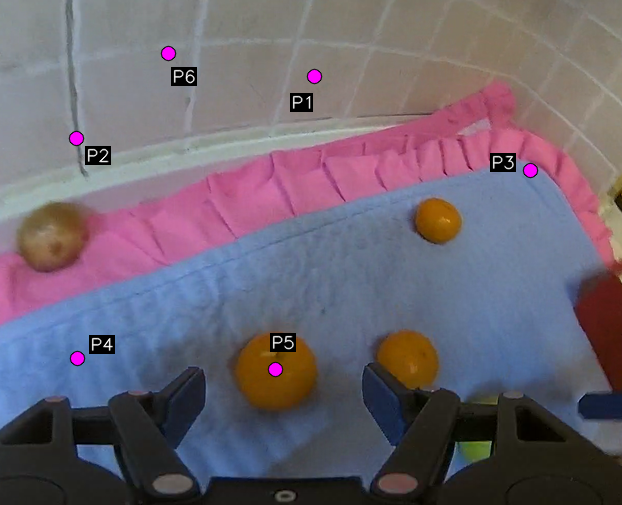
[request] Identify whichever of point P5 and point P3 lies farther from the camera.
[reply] Point P3
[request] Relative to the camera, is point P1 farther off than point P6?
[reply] Yes
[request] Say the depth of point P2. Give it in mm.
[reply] 199 mm
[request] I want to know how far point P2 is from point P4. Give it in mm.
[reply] 133 mm
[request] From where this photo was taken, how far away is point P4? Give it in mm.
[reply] 165 mm
